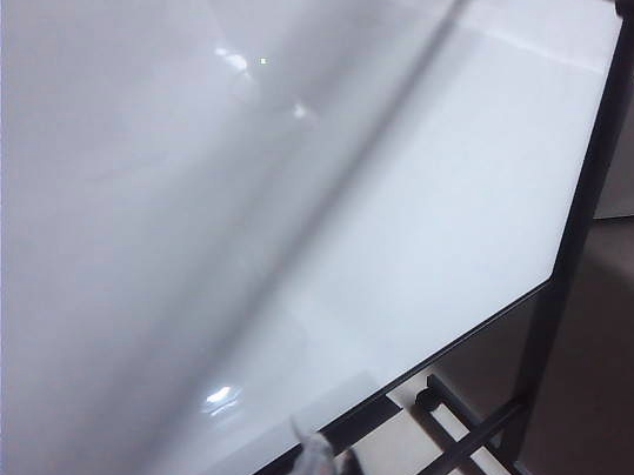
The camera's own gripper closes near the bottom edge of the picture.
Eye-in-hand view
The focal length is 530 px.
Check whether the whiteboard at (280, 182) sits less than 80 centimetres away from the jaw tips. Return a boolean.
True
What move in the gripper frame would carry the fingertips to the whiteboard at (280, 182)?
6.9 centimetres left / 6.0 centimetres down / 29.4 centimetres forward
